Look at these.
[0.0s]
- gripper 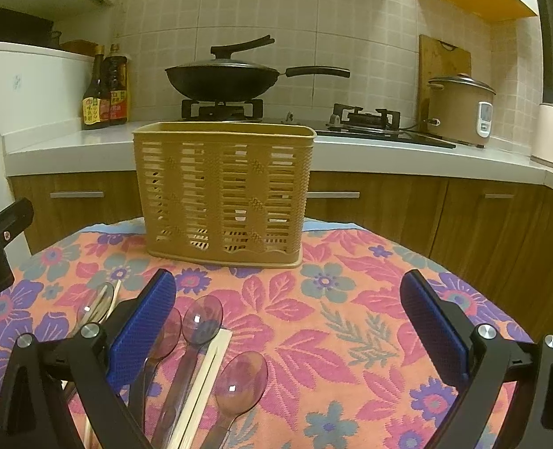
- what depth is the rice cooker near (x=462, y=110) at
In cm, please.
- Estimated at 70.0 cm.
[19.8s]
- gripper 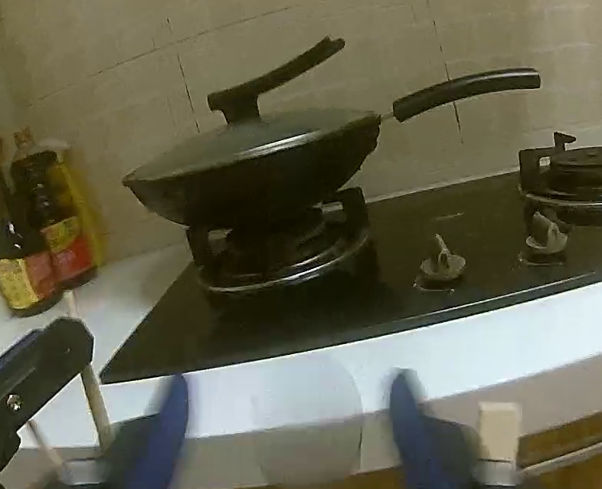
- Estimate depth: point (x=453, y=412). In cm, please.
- Somewhere near 25.9 cm.
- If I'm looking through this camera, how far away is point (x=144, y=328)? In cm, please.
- Its depth is about 46.7 cm.
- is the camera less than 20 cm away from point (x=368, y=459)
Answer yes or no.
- no
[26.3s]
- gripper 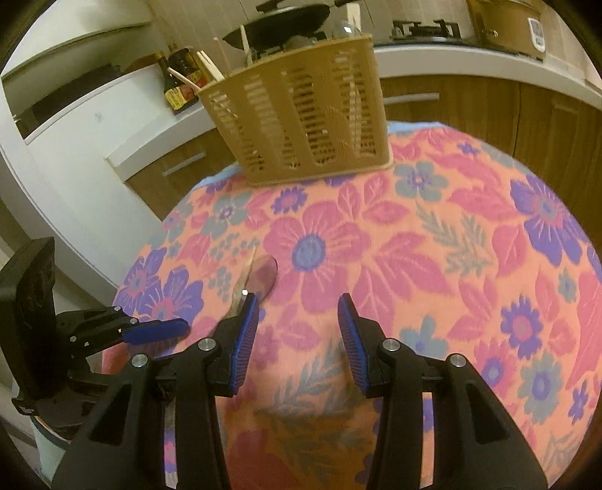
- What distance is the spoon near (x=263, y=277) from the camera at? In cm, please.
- Roughly 19.6 cm from the viewpoint.
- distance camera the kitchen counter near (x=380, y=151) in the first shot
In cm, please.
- The depth is 44.6 cm.
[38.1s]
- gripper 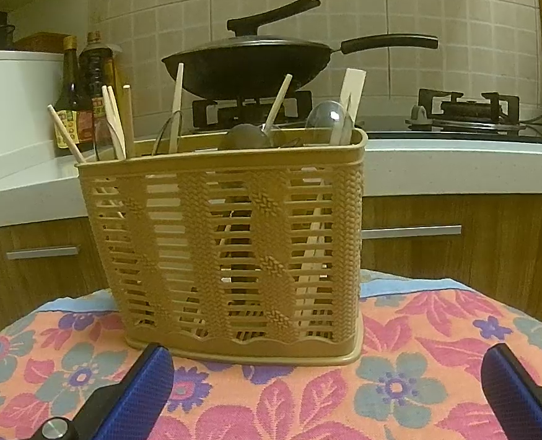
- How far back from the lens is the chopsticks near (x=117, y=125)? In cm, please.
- About 27.2 cm.
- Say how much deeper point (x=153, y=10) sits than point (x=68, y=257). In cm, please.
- About 41.8 cm further away.
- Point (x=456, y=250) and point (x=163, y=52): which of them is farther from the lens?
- Looks like point (x=163, y=52).
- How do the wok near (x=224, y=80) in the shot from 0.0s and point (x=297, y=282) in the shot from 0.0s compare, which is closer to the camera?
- Point (x=297, y=282) in the shot from 0.0s is closest.
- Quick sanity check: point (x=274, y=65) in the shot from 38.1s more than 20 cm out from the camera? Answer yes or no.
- yes
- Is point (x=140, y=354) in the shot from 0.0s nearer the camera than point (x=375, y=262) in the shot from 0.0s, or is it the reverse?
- Point (x=140, y=354) in the shot from 0.0s, I think.
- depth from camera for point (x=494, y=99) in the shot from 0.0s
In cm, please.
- 93.7 cm or so.
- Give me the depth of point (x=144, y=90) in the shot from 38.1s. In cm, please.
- Looks like 95.8 cm.
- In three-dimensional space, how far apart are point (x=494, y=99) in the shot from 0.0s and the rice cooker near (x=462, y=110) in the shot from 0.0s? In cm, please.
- 58.2 cm
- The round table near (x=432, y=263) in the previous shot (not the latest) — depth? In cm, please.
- Somewhere near 15.1 cm.
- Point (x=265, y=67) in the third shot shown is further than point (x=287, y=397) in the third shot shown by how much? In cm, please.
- 3.1 cm behind.
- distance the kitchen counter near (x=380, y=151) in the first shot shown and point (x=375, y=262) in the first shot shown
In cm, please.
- The distance is about 22.9 cm.
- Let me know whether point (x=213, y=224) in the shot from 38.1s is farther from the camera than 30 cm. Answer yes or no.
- no
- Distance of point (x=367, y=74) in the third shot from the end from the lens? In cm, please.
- It's about 76.7 cm away.
